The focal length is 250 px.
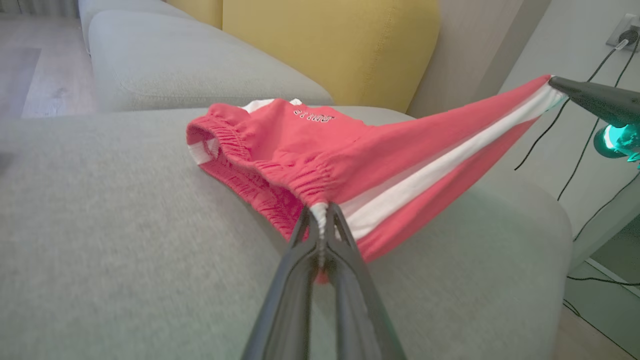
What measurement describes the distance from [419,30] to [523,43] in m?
0.375

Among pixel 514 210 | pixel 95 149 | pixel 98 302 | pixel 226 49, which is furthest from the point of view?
pixel 226 49

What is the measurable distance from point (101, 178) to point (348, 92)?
2.368 feet

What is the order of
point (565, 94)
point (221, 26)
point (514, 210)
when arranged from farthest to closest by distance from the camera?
1. point (221, 26)
2. point (514, 210)
3. point (565, 94)

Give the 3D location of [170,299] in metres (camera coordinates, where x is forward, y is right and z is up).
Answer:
(0.130, -0.081, -0.059)

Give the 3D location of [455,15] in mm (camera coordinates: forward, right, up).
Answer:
(780, 447, 580)

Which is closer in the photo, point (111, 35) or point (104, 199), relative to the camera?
point (104, 199)

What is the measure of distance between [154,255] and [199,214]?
0.134ft

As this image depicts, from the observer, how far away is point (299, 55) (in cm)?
90.5

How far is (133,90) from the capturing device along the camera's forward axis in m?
0.451

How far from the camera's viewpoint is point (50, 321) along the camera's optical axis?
0.107m

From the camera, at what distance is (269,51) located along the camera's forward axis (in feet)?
3.432

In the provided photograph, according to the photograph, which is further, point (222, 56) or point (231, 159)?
point (222, 56)

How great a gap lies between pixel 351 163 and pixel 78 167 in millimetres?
217

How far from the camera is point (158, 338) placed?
11.6 cm

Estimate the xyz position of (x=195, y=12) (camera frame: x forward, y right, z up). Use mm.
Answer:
(1543, -809, 1161)

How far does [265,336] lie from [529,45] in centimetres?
116.3

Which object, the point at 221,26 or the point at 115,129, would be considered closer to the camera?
the point at 115,129

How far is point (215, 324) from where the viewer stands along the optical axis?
12.8 centimetres

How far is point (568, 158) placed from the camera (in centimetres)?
78.2

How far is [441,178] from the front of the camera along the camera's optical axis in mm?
153

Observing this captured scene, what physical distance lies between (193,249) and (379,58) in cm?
74.2

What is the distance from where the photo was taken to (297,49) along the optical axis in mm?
908
